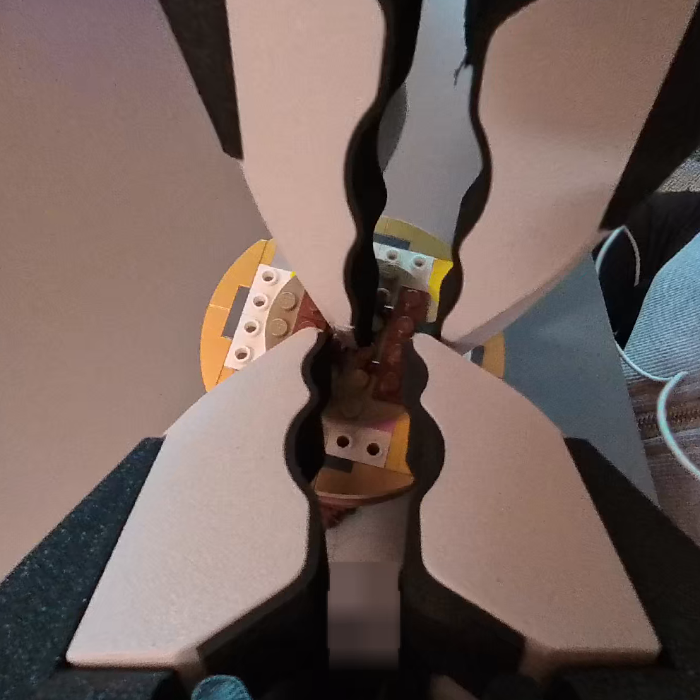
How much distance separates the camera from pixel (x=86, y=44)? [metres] Close to 0.277 metres.
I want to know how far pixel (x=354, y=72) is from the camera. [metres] I'd estimate 0.093 metres.
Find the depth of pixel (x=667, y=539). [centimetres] Roughly 7.3 centimetres from the viewpoint.
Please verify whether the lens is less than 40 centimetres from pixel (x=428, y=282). Yes.
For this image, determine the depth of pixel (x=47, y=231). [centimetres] It's 23.8 centimetres away.
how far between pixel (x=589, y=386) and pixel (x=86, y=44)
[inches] I'd say 10.7 inches.
